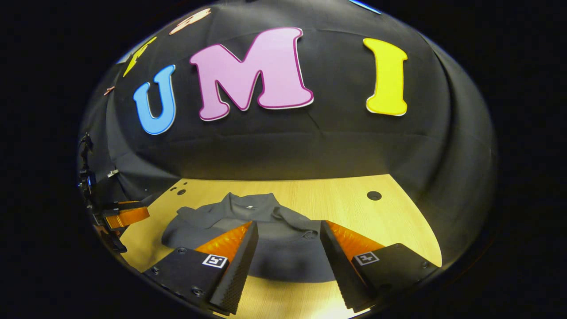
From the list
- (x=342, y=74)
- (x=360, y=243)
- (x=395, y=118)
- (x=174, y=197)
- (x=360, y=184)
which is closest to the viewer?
(x=360, y=243)

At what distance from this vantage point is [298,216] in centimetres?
36.8

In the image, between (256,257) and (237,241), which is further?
(256,257)

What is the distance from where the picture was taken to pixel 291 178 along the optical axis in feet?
1.851

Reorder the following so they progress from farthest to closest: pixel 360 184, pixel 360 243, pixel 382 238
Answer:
pixel 360 184, pixel 382 238, pixel 360 243

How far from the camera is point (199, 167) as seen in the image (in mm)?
577

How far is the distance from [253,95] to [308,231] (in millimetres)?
432

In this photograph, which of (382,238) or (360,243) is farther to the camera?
(382,238)

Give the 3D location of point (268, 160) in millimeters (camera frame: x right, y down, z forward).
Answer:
(-56, -13, 508)

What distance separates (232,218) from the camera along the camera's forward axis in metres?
0.397

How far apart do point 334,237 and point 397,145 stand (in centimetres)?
49.7

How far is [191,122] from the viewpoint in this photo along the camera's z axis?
1.354 feet

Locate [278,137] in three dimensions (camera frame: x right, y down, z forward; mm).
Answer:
(-17, -91, 436)

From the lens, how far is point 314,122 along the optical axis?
0.390m

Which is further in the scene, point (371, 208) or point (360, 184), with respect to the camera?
point (360, 184)

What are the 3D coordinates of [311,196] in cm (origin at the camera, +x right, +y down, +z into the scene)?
(9.4, 12.8, 47.2)

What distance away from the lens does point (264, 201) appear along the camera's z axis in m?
0.452

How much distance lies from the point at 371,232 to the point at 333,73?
0.481 metres

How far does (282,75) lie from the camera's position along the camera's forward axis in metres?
0.303

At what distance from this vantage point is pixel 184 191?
1.913 feet

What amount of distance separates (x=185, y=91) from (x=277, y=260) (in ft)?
2.021

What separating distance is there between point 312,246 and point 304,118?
378 millimetres

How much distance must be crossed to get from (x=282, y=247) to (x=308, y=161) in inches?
12.87
